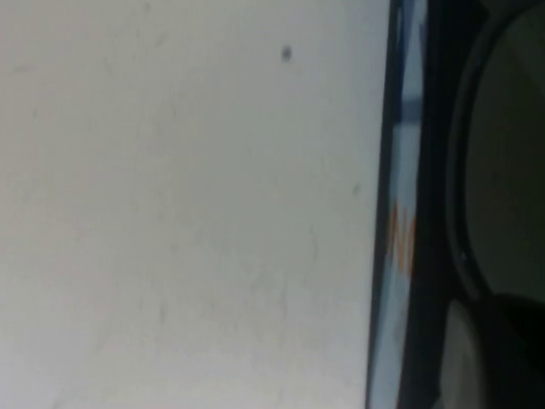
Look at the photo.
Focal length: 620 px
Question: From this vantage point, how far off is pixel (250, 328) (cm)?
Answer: roughly 21.4 cm

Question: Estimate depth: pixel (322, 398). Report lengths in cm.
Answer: roughly 21.7 cm

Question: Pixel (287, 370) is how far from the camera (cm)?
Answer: roughly 21.6 cm

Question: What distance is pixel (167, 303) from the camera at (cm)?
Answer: roughly 21.2 cm

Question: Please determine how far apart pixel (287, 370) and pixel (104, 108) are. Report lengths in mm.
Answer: roughly 107 mm

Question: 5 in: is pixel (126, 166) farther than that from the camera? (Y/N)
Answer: Y

